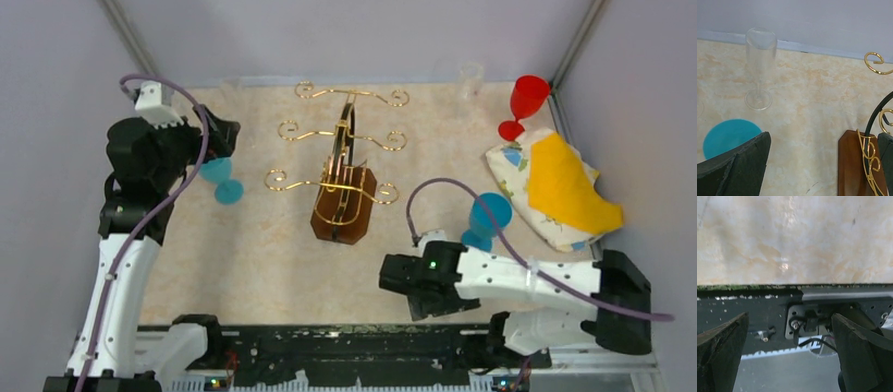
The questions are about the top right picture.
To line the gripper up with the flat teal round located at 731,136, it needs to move 6.1 in left.
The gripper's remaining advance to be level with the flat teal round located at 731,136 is 3.4 in.
